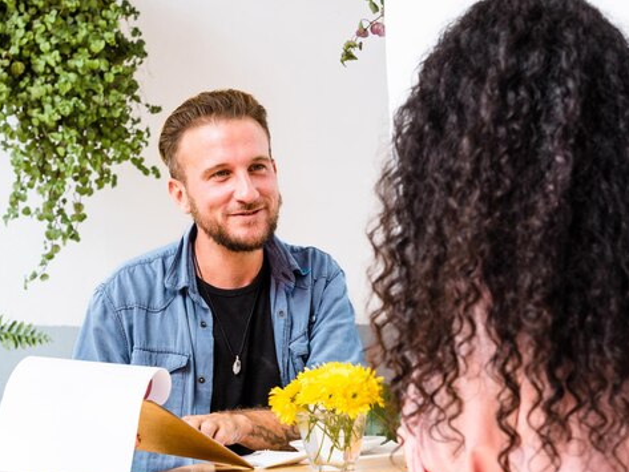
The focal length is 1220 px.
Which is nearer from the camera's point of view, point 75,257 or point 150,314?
point 150,314

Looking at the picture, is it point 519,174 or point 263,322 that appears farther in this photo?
point 263,322

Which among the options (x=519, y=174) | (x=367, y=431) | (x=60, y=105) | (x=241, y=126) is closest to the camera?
(x=519, y=174)

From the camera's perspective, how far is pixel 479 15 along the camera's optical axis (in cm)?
113

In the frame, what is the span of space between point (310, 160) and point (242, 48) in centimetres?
42

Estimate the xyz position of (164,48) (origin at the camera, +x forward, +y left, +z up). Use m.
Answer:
(3.94, 0.49, 0.61)

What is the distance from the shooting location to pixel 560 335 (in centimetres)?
105

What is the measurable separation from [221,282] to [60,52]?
40.8 inches

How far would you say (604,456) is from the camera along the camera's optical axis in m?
1.07

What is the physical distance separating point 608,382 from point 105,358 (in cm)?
173

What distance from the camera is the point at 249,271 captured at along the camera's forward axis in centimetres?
287

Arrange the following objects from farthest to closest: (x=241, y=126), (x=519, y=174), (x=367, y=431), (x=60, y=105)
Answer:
(x=60, y=105) → (x=241, y=126) → (x=367, y=431) → (x=519, y=174)

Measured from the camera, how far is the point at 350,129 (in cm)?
400

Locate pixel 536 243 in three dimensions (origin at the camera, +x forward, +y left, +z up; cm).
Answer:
(103, -19, -1)

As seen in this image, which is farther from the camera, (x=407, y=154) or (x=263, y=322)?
(x=263, y=322)

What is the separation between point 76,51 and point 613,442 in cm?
272

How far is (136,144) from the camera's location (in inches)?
141

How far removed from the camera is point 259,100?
3955mm

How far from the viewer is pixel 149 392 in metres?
2.05

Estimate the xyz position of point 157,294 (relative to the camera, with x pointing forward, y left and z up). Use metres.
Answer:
(2.71, 0.35, -0.13)

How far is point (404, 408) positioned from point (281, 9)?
2941 millimetres

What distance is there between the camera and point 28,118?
354 cm

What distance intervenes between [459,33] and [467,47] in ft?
0.06
